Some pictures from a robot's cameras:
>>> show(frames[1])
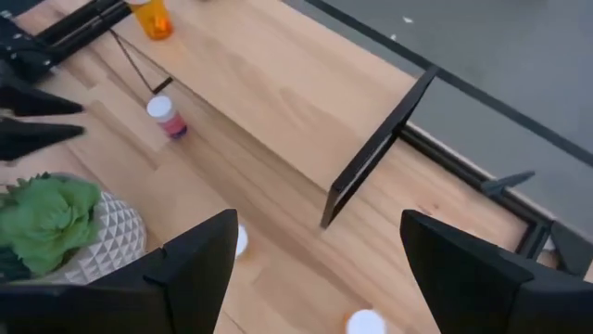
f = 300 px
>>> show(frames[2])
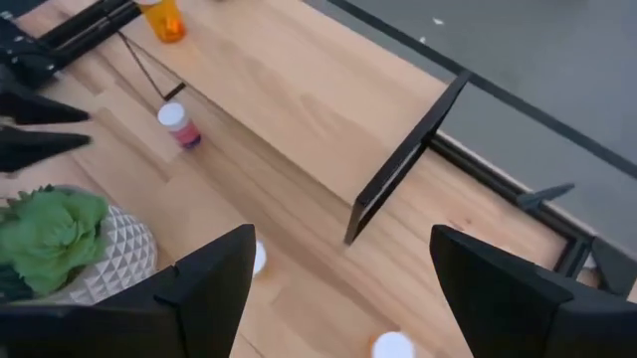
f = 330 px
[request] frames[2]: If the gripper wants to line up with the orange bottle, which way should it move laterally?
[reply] Left.
